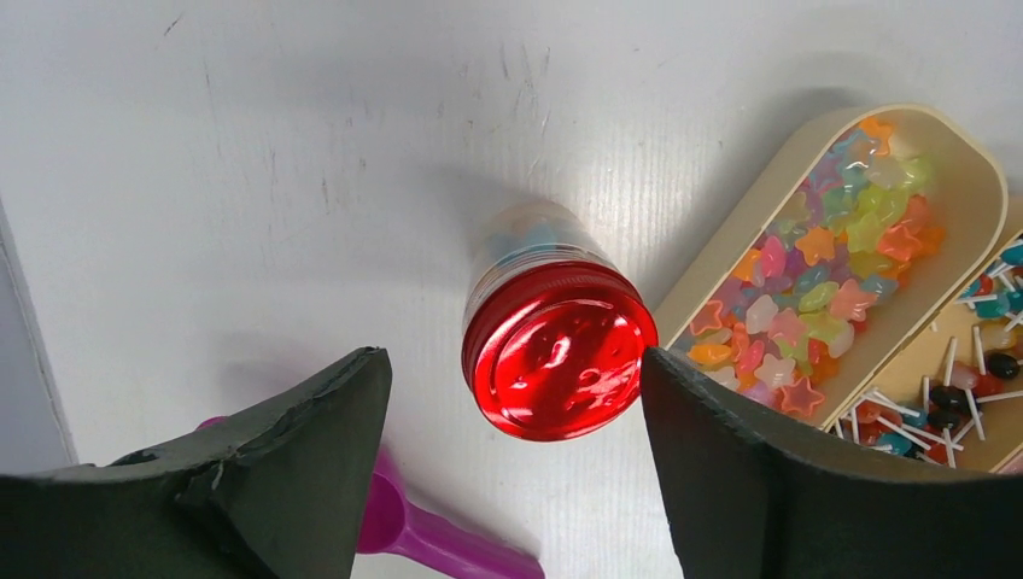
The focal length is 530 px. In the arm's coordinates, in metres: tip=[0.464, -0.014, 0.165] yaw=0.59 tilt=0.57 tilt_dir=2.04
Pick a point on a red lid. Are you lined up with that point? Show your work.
Red lid: pixel (562, 331)
Where the gripper would land: (509, 340)
Gap right in the image ~ 0.017 m
Gap up in the image ~ 0.002 m
Image right, in the arm's axes = (cos(yaw), sin(yaw)) = (cos(0.59), sin(0.59)) = (0.831, 0.556)
Image up, in the arm's axes = (-sin(yaw), cos(yaw)) = (-0.556, 0.831)
Move = gap right * image right + gap up * image up = 0.017 * (0.831, 0.556) + 0.002 * (-0.556, 0.831) = (0.013, 0.011) m
Goal = tip + move = (0.464, -0.014) + (0.013, 0.011) = (0.477, -0.003) m
Length of the move = sqrt(0.013**2 + 0.011**2) = 0.017 m
Lined up (within 0.02 m)? 0.017 < 0.02, so yes
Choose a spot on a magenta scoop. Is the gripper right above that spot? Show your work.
Magenta scoop: pixel (407, 531)
Where the gripper would land: (509, 340)
Gap right in the image ~ -0.054 m
Gap up in the image ~ -0.152 m
Image right, in the arm's axes = (cos(yaw), sin(yaw)) = (cos(0.59), sin(0.59)) = (0.831, 0.556)
Image up, in the arm's axes = (-sin(yaw), cos(yaw)) = (-0.556, 0.831)
Move = gap right * image right + gap up * image up = -0.054 * (0.831, 0.556) + (-0.152) * (-0.556, 0.831) = (0.040, -0.156) m
Goal = tip + move = (0.464, -0.014) + (0.040, -0.156) = (0.504, -0.170) m
Length of the move = sqrt(0.040**2 + (-0.156)**2) = 0.161 m
Lined up (within 0.02 m)? 0.161 >= 0.02, so no
